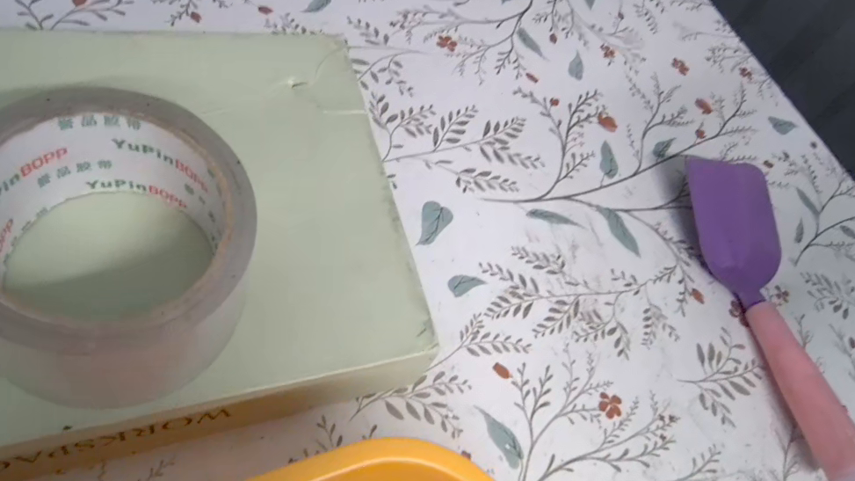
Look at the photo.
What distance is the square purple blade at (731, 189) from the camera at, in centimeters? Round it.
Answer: 40
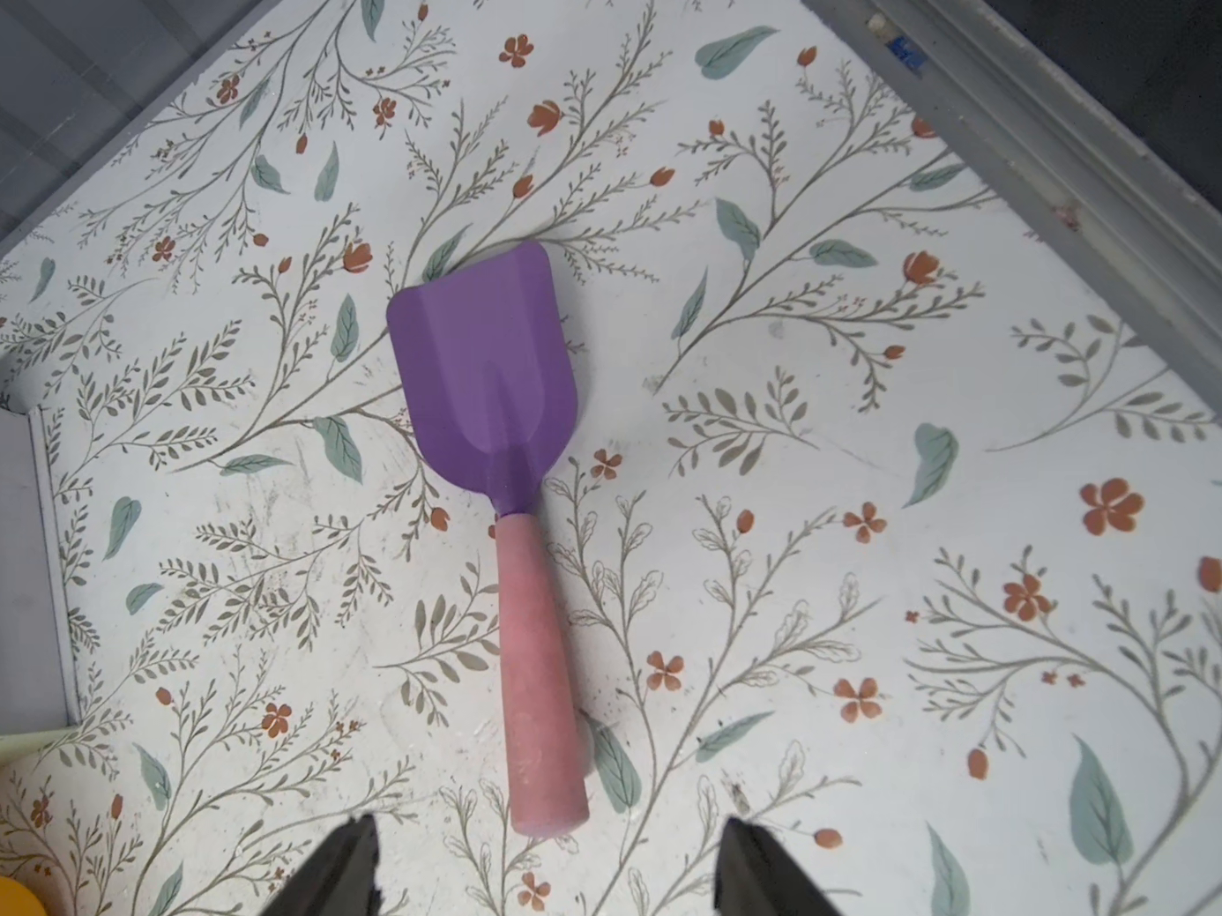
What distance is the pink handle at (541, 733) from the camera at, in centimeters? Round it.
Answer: 19
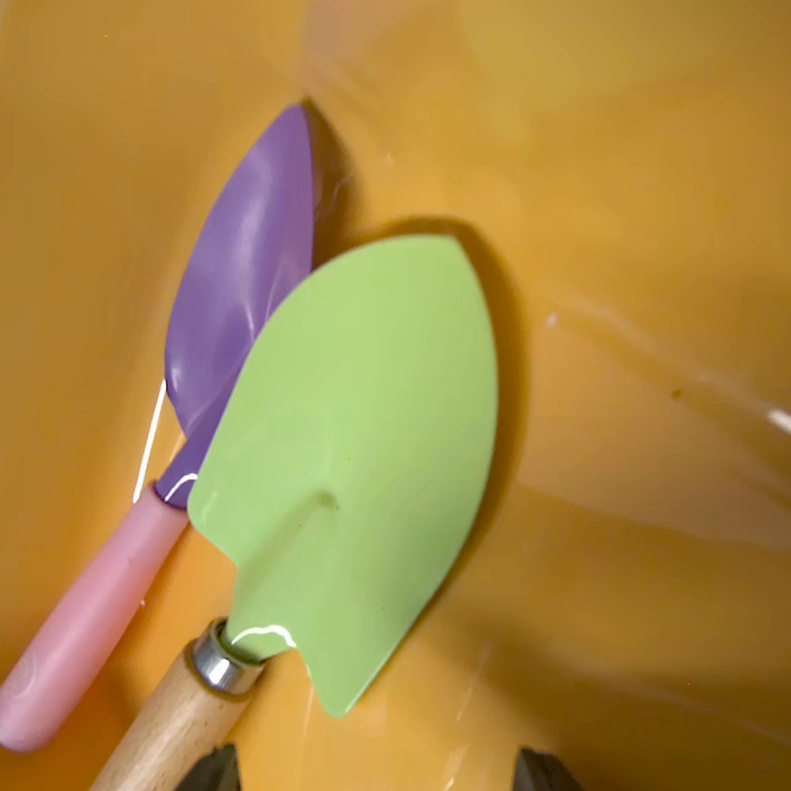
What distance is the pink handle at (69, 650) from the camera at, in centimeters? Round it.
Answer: 19
